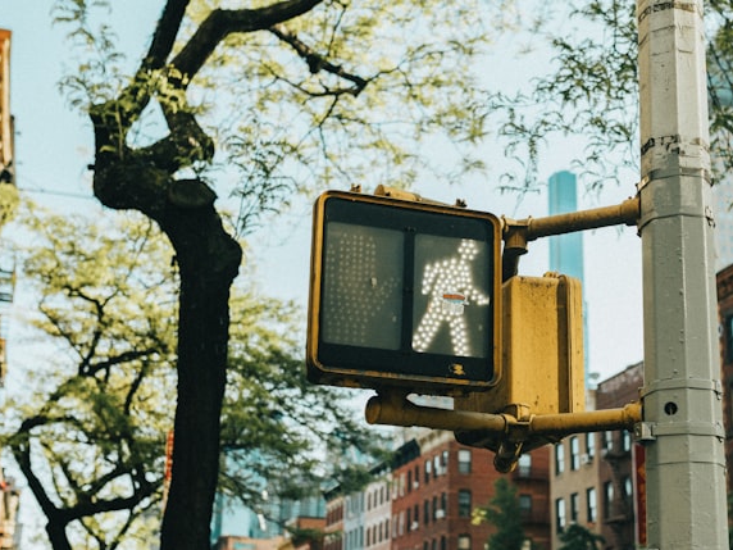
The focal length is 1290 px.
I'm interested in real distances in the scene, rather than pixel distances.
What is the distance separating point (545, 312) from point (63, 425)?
27859mm

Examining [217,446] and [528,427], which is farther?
[217,446]

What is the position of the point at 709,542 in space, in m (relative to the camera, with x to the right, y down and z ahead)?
(0.88, 0.69, 3.28)

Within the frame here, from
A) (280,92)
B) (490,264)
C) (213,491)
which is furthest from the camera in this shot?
(280,92)

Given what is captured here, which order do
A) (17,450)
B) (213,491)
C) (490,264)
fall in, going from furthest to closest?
(17,450) > (213,491) > (490,264)

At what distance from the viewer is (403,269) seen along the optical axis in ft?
11.1

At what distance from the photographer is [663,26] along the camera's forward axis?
391cm

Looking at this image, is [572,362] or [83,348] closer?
[572,362]

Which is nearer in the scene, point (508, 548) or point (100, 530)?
point (100, 530)

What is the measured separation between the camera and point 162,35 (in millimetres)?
11022

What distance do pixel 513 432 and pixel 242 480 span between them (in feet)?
89.0

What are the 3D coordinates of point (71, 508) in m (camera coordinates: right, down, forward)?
(-6.16, 4.88, 27.45)

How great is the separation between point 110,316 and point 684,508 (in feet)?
91.6

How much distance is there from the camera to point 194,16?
1498 cm

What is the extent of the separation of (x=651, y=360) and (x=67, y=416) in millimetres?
27723

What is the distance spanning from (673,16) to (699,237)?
755 millimetres

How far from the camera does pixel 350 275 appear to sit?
335 centimetres

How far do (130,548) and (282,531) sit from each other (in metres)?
7.32

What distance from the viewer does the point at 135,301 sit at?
99.4 feet

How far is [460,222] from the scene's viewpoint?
346cm

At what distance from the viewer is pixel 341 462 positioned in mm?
31320

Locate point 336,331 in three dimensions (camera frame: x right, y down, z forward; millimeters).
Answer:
(-76, 143, 3285)

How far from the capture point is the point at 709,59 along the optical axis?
10.8m
